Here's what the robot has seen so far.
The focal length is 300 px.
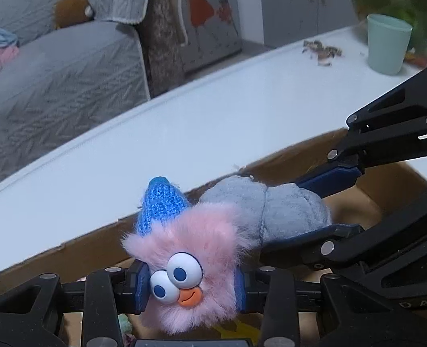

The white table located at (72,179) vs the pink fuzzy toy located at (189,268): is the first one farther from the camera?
Yes.
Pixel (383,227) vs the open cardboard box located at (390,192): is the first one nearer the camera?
Yes.
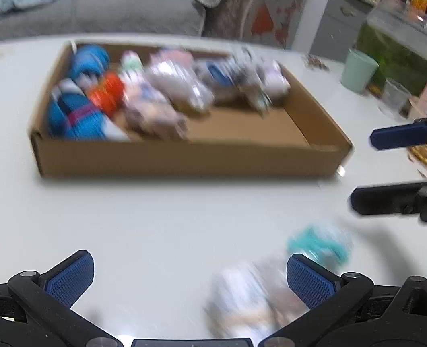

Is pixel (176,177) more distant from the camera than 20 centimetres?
Yes.
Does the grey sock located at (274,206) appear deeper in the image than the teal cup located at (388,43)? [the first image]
No.
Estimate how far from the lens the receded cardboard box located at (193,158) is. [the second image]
About 26.8 centimetres.
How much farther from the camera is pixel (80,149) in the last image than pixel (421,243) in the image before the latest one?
14.0 centimetres.
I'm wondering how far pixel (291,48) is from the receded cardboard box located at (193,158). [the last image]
About 180.1 centimetres.
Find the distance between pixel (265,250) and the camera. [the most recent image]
About 24.4 centimetres.
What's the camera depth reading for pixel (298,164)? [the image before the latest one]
About 23.4 centimetres.
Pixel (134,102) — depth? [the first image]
About 108.5 centimetres.
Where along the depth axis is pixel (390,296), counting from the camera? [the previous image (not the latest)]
About 8.4 centimetres.
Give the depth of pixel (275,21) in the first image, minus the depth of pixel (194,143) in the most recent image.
111.7 centimetres.
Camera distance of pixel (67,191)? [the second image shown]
About 23.9 centimetres.
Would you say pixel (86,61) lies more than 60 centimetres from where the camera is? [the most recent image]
No.
